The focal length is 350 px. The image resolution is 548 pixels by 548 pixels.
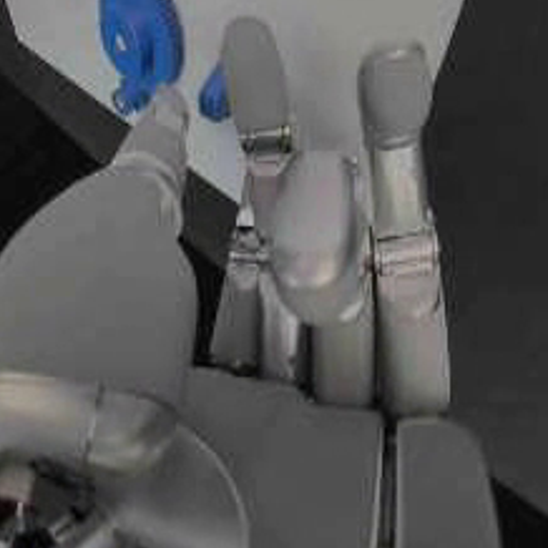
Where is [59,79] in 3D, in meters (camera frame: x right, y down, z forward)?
(-0.201, -0.142, 0.260)

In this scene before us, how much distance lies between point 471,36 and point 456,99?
0.86 inches

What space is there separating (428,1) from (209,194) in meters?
0.177

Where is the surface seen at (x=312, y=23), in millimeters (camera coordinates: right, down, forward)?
(18, -78, 123)

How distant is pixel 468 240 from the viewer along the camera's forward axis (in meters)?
0.158

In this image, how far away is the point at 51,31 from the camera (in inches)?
8.28

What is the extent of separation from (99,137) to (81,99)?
0.110ft

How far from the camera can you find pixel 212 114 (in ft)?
0.530

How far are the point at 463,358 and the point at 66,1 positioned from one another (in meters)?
0.325

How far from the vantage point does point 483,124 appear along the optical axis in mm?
119

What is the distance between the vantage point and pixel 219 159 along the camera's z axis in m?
0.204

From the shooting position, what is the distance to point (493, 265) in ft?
0.513

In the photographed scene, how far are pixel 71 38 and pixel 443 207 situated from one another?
0.263 meters

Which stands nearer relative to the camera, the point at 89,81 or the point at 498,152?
the point at 498,152

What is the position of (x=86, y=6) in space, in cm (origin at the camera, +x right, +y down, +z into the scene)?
(-12.0, -13.9, 17.4)

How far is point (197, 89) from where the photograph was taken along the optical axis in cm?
17.7

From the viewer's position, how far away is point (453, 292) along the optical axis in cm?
18.3

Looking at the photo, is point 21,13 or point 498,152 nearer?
point 498,152

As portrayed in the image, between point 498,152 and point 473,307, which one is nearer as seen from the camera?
point 498,152

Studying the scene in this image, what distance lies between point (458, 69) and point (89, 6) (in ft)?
0.704

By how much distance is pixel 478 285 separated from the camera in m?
0.169
